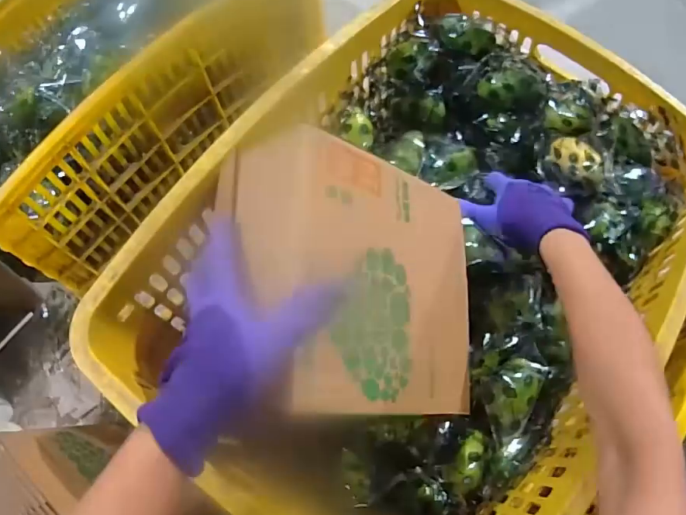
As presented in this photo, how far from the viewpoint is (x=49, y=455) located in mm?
418

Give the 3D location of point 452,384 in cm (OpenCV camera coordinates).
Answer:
(8.9, 10.0, 36.6)

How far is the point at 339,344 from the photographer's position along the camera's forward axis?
300mm

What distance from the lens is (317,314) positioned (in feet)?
0.92

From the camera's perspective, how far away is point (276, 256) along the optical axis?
30.2 cm

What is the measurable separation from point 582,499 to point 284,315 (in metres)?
0.25

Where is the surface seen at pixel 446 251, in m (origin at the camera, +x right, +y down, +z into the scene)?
(0.089, -0.007, 0.408)

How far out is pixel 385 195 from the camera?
0.37 meters

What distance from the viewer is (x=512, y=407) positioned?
0.41 meters

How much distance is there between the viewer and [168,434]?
8.67 inches

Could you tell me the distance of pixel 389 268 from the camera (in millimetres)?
348

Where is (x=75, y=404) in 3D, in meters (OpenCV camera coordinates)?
(-0.400, 0.203, 0.604)

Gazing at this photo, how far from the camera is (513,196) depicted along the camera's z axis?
1.412ft
